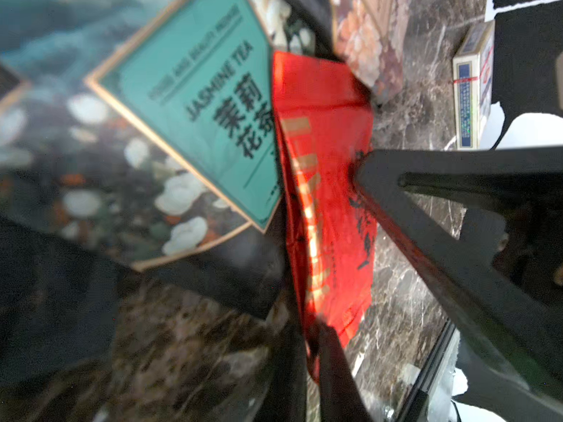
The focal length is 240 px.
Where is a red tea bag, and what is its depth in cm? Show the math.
Position in the image: (342, 232)
Endpoints: (318, 59), (345, 345)
Span in pixels = sqrt((345 - 318)^2 + (345 - 59)^2) = 287 px
Real span: about 10.9 cm
Depth = focal length * real span / span in pixels = 240 * 10.9 / 287 = 9.1 cm
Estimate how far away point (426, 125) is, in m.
0.173
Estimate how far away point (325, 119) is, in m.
0.077
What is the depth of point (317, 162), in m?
0.076
